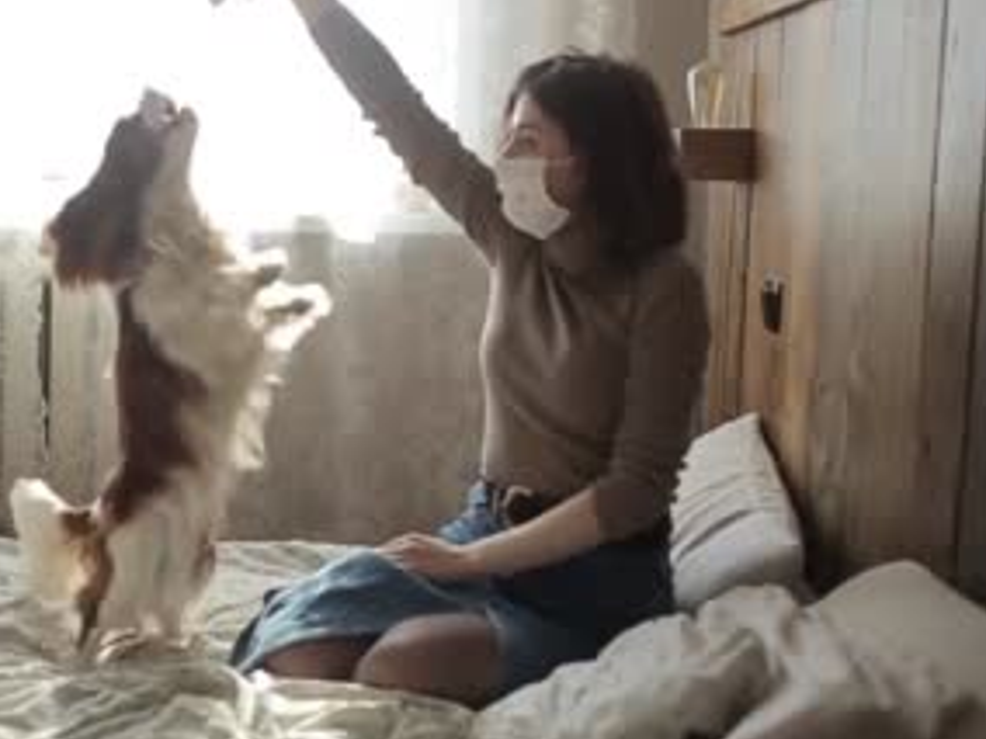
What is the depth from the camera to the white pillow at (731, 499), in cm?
175.6
